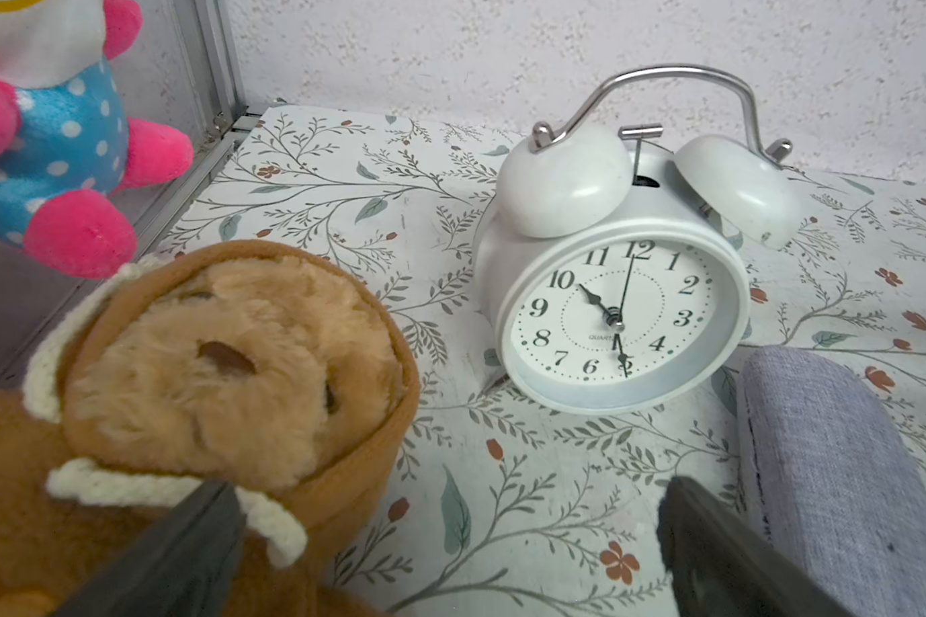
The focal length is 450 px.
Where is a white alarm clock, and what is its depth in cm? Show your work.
Pixel: (609, 269)
Edge pixels: (501, 169), (748, 296)
Size in the image = √((748 - 501)² + (296 - 169)²) = 278 px
True size ≈ 10.3 cm
Distance from the camera = focal length · true size / size in the image = 450 · 10.3 / 278 = 16.7 cm
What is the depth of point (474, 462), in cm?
19.9
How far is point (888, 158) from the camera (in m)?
0.427
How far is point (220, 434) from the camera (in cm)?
11.1
